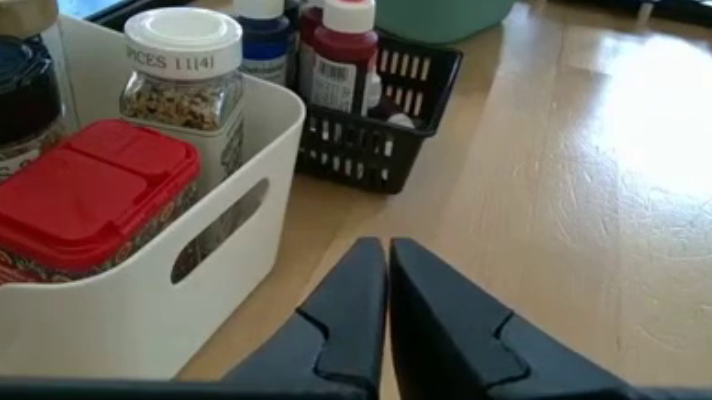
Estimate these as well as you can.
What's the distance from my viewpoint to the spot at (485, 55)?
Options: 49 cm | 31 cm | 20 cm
49 cm
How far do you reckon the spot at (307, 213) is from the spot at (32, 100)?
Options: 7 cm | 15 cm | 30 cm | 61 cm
15 cm
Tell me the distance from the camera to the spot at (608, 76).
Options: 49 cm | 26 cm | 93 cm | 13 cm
49 cm
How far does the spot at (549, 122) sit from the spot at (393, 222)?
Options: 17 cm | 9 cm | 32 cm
17 cm
